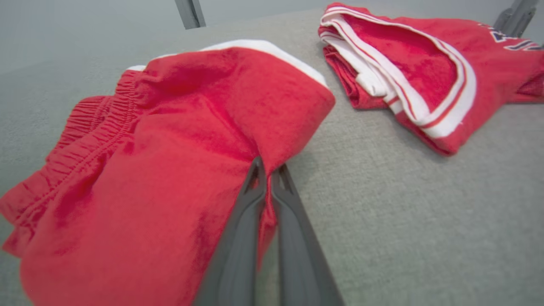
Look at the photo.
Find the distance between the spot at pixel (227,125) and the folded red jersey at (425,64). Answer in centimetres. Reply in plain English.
They're about 16.5 centimeters apart.
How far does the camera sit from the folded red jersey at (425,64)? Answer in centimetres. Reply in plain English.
Depth: 16.4 centimeters.
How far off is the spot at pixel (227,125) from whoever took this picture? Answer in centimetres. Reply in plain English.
The spot at pixel (227,125) sits about 11.9 centimeters away.
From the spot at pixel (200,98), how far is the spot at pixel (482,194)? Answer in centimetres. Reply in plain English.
About 18.2 centimeters.
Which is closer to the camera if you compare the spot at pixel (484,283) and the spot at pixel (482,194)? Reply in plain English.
The nearer one is the spot at pixel (484,283).
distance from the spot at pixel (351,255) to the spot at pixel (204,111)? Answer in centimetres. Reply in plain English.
I'd say 11.4 centimeters.
